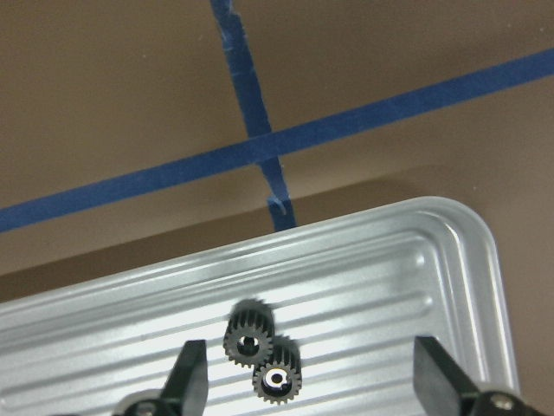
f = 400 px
Which sideways direction, as seen in the image, moves the gripper away from the small black toothed bearing gear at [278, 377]? Right.
Looking from the ribbed metal tray at [357, 283] in the image, is the small black toothed bearing gear up or down? Down.
After the gripper moves 3cm in its pointing direction, are the fingertips short of the point level with the small black toothed bearing gear? (Y/N) N.
Is the claw left of the ribbed metal tray at [357, 283]? (Y/N) Y.
